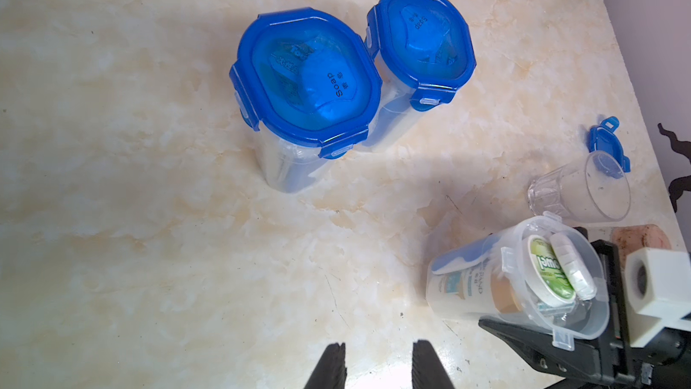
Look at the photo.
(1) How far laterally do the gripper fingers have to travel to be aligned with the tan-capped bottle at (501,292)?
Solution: right by 9.3 centimetres
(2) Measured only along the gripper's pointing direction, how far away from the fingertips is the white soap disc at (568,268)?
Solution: 9.5 centimetres
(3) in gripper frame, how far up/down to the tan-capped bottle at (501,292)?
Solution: down by 6.7 centimetres
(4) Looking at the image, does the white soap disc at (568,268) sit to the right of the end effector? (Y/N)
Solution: Y
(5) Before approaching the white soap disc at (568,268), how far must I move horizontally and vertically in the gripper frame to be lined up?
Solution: right by 13.3 centimetres, down by 4.4 centimetres
